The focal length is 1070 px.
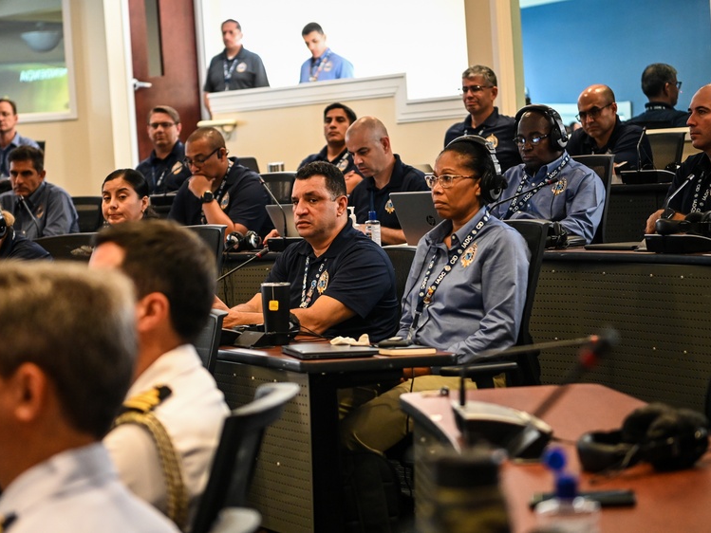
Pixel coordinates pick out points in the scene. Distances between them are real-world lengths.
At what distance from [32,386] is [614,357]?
117 inches

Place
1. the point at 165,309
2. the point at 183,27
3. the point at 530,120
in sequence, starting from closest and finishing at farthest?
1. the point at 165,309
2. the point at 530,120
3. the point at 183,27

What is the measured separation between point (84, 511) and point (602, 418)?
1064mm

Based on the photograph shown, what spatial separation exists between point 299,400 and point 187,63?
7646mm

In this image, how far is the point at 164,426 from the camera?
59.2 inches

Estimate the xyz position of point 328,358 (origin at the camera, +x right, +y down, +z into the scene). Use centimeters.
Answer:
(-7, 25, 285)

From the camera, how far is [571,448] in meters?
1.74

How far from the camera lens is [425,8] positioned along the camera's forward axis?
1156 cm

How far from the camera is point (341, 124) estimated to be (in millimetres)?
6609

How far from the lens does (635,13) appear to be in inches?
512

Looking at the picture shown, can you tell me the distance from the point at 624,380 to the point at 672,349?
10.2 inches

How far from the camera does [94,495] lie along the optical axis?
1.15 meters

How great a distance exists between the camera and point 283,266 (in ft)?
13.5

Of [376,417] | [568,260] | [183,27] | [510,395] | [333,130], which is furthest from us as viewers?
[183,27]

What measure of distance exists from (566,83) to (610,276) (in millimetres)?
10358

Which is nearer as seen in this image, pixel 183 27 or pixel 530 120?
pixel 530 120

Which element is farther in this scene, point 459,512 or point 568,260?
point 568,260

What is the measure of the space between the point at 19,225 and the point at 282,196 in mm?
1623

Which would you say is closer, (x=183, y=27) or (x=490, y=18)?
(x=490, y=18)

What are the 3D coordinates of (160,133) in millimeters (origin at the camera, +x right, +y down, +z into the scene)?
(-1354, -928, 7409)

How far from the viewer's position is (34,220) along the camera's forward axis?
6129mm

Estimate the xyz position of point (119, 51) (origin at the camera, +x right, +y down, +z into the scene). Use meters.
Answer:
(-2.07, -1.88, 9.30)

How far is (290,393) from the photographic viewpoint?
5.46 ft
